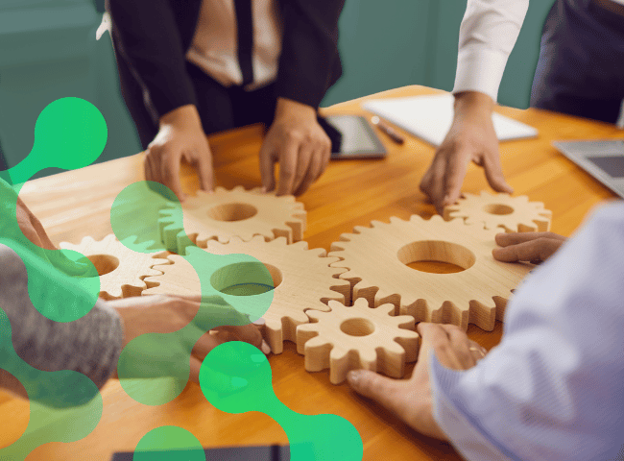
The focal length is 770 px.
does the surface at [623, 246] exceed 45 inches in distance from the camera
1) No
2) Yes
1) No
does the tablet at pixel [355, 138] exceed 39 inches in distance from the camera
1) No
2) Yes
2) Yes
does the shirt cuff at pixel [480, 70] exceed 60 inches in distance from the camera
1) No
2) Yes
1) No
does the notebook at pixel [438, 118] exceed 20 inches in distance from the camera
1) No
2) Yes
2) Yes
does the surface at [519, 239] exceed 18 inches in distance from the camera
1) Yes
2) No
1) Yes
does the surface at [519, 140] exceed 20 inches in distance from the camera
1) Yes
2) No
1) Yes
